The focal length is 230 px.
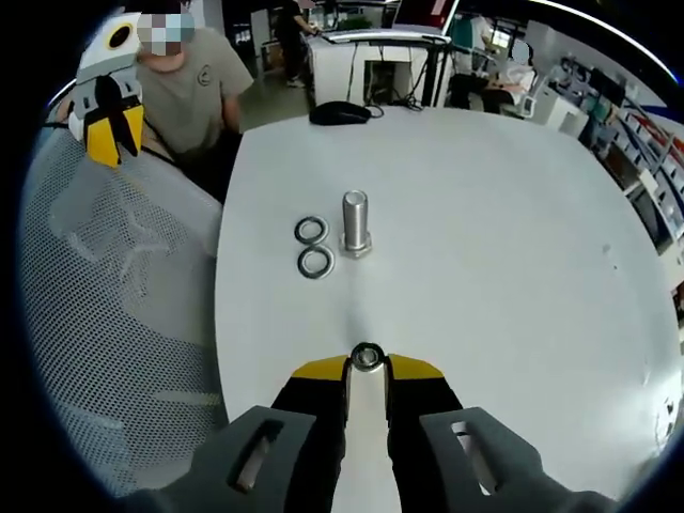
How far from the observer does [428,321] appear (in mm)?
183

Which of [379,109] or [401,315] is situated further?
[379,109]

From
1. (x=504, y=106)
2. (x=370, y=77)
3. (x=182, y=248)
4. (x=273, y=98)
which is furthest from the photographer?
(x=273, y=98)

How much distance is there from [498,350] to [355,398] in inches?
5.30

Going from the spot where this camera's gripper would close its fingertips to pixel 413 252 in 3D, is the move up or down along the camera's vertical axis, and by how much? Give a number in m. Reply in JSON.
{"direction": "up", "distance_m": 0.059}

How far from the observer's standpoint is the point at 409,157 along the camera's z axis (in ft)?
0.996

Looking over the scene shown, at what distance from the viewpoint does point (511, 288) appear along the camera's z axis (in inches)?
7.76

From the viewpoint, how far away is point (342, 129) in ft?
1.146

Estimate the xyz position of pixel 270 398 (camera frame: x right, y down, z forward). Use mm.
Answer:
(-72, 117, 148)

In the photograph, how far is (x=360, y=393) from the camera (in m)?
0.153

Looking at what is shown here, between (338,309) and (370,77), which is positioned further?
(370,77)

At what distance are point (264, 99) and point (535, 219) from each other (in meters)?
3.544

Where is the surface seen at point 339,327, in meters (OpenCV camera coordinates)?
(-0.016, 0.060, 0.182)

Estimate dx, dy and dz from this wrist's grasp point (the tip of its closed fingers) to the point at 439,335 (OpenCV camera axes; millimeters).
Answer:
(59, 12, 49)

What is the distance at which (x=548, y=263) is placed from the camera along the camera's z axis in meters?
0.212

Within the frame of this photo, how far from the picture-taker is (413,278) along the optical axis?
20.5 centimetres

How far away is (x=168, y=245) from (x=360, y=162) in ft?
0.876

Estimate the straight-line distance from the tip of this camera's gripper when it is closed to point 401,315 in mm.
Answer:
64

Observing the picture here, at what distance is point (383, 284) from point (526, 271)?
17.1cm

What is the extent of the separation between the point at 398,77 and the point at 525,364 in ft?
7.717

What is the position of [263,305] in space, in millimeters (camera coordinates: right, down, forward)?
(-87, 45, 191)

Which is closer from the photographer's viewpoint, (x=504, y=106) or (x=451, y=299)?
(x=451, y=299)

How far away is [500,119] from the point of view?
439 mm

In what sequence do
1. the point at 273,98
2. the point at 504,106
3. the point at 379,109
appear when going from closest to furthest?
the point at 379,109 → the point at 504,106 → the point at 273,98

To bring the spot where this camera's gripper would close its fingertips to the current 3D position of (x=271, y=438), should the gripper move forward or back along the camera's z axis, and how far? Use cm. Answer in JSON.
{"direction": "back", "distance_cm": 8.0}

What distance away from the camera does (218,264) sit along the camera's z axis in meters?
0.213

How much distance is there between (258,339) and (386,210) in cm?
18.7
